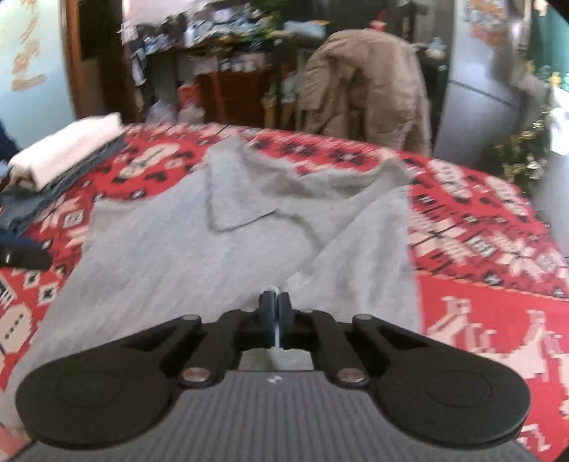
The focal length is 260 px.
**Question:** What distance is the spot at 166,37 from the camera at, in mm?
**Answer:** Estimated at 1567 mm.

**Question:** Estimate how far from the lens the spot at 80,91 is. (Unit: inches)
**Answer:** Around 48.2 in.

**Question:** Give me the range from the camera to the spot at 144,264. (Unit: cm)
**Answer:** Somewhere near 21.4 cm.

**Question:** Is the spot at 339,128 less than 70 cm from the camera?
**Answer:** No.

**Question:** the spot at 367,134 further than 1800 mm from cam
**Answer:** No.

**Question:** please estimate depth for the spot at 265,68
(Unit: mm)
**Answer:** About 1492 mm from the camera.

